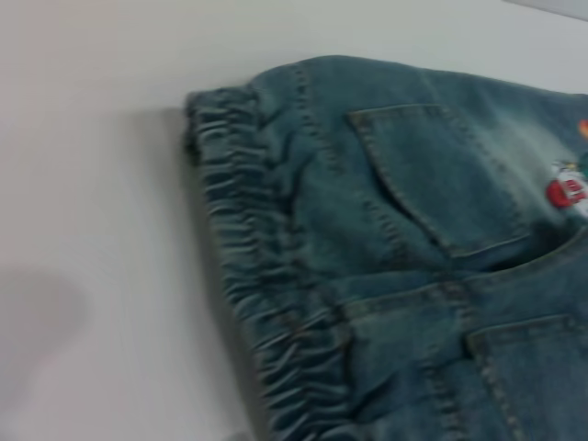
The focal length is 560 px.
Prompt: Tell which is farther away: point (29,392) or point (170,209).
Response: Point (170,209)

Prompt: Which of the two, point (23,105) or point (278,89), is further from the camera?
Response: Point (278,89)

Prompt: Report the point-to-point distance between point (176,298) and point (23,105).
Response: 120 millimetres

Prompt: At what distance from the camera does point (176,298) appear?
Response: 268 millimetres

Prompt: Quick one: depth of point (175,53)?
Response: 340 millimetres

Prompt: How far back from the lens is point (104,66)?
Response: 310 millimetres

Prompt: What's the length of the vector from point (170,209) to point (104,66)?
Response: 91 millimetres

